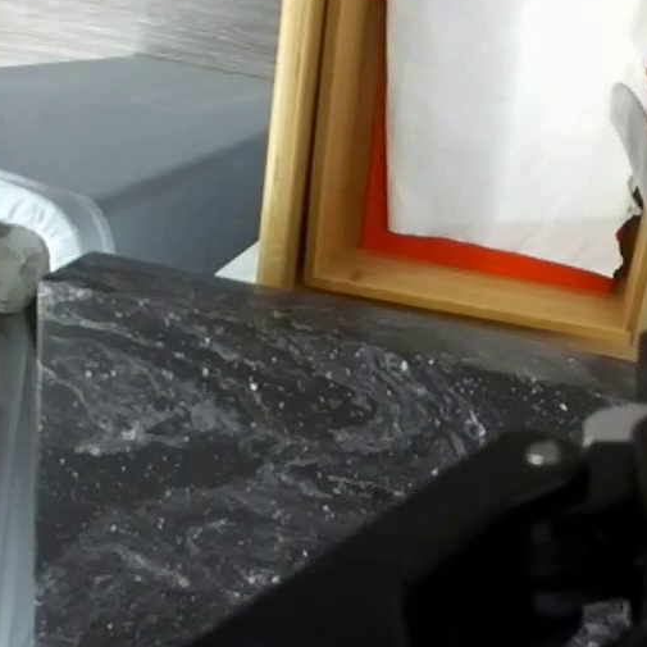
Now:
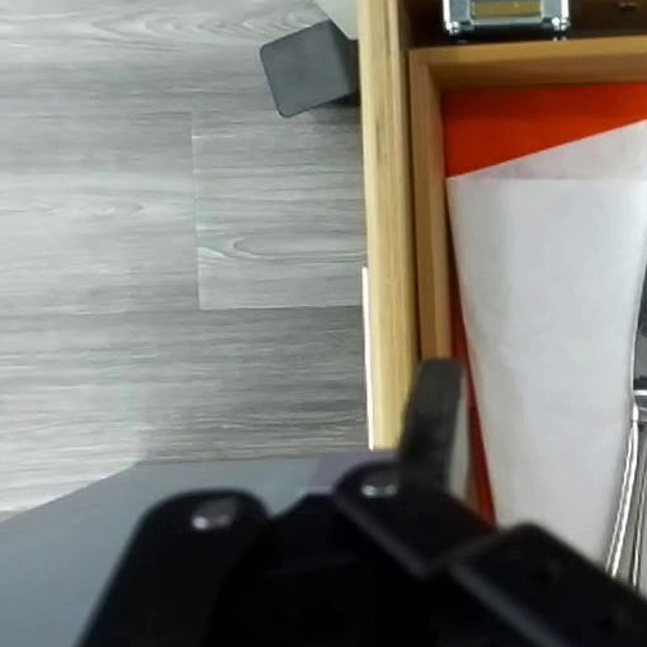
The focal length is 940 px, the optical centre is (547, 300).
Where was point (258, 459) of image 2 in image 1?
[245, 76]
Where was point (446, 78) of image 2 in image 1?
out of view
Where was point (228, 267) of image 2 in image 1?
out of view
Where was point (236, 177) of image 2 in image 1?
out of view
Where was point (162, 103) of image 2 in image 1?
out of view
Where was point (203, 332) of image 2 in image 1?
out of view
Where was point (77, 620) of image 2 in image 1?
[55, 138]
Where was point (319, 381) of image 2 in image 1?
hidden
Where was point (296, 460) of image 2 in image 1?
hidden
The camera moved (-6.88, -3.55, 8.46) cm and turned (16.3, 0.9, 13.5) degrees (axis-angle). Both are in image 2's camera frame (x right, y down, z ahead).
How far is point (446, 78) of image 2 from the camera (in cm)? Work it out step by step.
Match in image 1: out of view, so can't triangulate
Depth by eye ≈ 33.7 cm
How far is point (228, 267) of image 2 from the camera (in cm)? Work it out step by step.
Match in image 1: out of view, so can't triangulate
Depth by eye ≈ 113.8 cm
